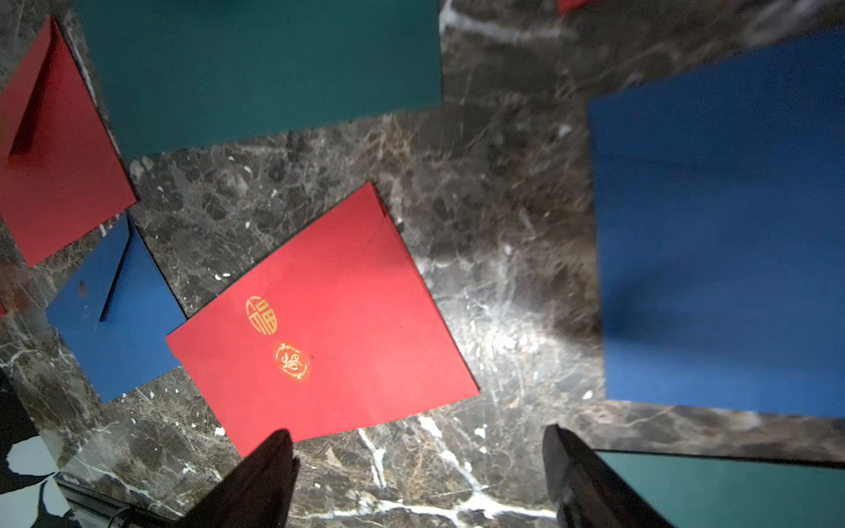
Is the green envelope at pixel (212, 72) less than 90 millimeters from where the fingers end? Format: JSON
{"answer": false}
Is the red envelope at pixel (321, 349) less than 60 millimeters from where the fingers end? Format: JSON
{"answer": false}
